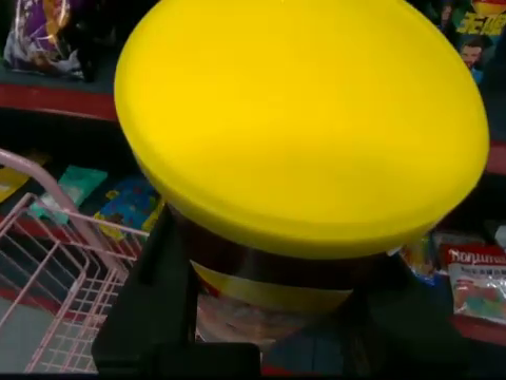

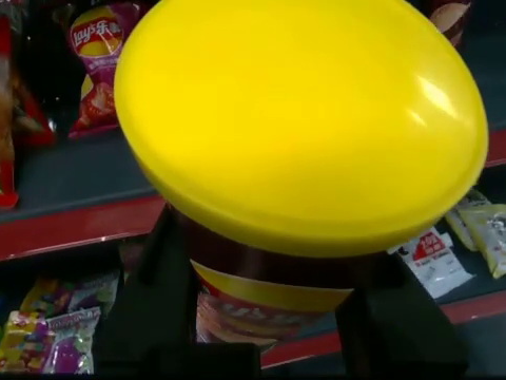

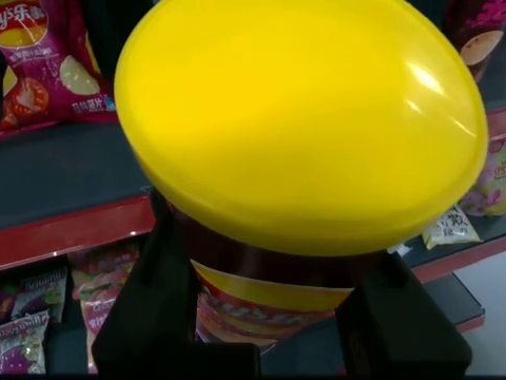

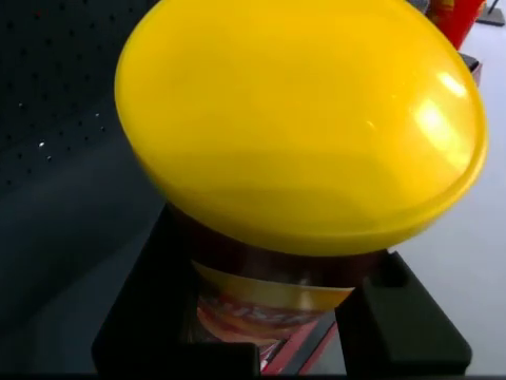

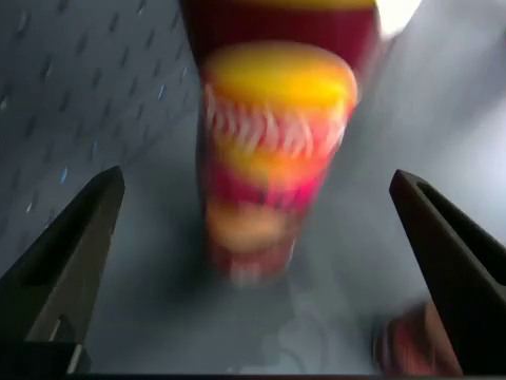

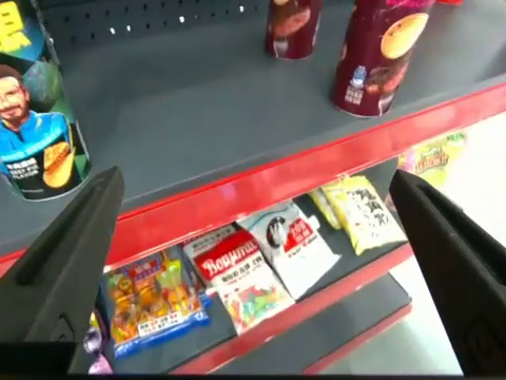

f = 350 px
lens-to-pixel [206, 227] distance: 28.6 cm
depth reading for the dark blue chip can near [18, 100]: 19.5 cm
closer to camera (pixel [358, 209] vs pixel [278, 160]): pixel [278, 160]
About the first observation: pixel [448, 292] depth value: 75.3 cm
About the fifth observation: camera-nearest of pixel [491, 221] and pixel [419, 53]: pixel [491, 221]
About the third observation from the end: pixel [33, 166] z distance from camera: 38.4 cm
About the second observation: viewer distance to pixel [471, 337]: 106.0 cm
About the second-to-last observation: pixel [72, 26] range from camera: 20.0 cm
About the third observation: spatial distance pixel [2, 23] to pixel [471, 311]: 139.0 cm
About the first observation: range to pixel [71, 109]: 57.2 cm
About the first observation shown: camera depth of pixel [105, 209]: 88.0 cm
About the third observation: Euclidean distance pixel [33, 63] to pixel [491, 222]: 99.9 cm
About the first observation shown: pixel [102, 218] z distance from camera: 86.0 cm
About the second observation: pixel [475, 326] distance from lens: 108.7 cm
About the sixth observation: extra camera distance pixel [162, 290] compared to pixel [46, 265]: 52.9 cm
